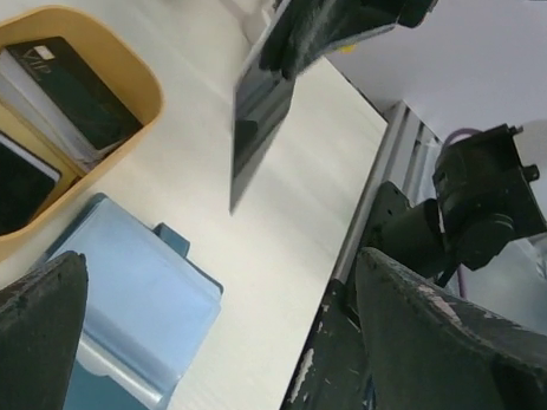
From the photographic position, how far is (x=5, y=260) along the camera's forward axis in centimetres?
25.6

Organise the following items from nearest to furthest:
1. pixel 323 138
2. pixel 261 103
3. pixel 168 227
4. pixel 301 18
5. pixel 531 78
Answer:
pixel 301 18, pixel 261 103, pixel 168 227, pixel 323 138, pixel 531 78

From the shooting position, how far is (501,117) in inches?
28.08

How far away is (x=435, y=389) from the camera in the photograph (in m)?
0.09

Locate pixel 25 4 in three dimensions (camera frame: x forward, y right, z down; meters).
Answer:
(0.353, -0.181, -0.147)

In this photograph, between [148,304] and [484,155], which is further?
[484,155]

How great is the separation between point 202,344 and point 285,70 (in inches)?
8.19

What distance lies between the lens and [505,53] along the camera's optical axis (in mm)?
663

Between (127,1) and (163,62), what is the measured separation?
67 millimetres

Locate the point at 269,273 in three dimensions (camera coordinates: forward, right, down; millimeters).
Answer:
(385, -4, 51)

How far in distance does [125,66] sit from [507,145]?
0.29m

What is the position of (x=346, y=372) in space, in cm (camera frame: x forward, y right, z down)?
(38.5, 5.3, 12.4)

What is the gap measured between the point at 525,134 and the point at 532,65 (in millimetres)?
316

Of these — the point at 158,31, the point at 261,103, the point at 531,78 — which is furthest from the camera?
the point at 531,78

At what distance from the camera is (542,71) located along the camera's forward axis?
2.175 ft

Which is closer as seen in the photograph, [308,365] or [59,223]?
[59,223]

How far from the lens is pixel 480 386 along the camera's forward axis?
0.250 feet

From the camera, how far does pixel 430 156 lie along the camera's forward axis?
2.275ft

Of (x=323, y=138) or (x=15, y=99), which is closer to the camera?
(x=15, y=99)

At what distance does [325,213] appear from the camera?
47.2cm

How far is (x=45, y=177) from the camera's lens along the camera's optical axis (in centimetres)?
27.3

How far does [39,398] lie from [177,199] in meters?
0.26
